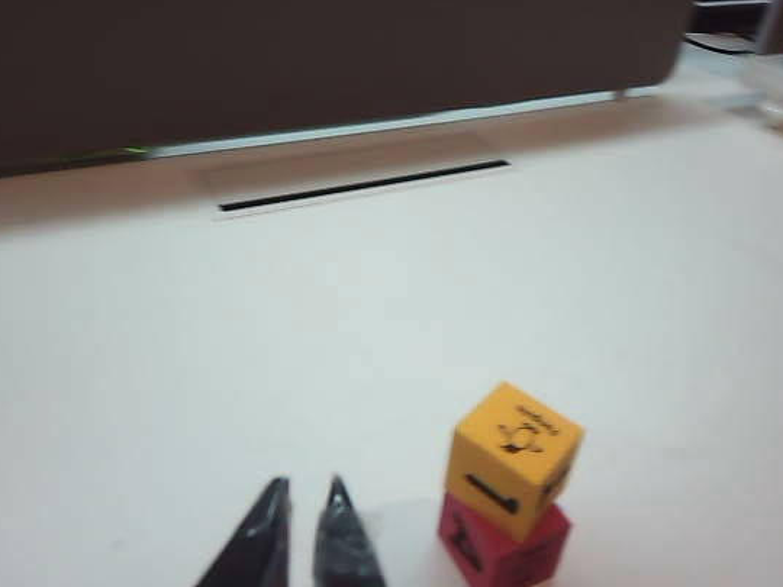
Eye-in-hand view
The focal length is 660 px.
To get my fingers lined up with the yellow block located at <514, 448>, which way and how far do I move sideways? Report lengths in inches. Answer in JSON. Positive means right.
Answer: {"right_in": 3.1}
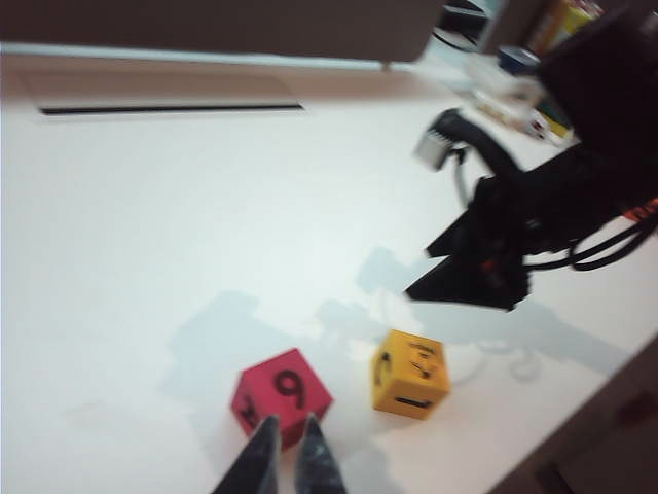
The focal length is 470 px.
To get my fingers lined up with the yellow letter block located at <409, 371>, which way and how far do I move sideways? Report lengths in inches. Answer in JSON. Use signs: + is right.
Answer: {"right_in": 2.6}
